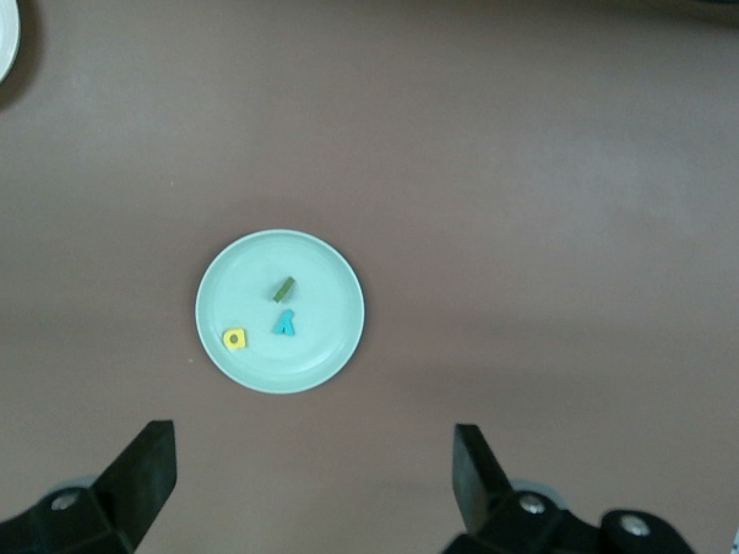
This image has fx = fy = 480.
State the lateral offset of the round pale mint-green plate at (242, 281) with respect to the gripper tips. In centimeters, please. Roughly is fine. left by 11 centimeters
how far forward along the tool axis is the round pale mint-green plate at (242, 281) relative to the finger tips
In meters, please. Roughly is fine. 0.41 meters
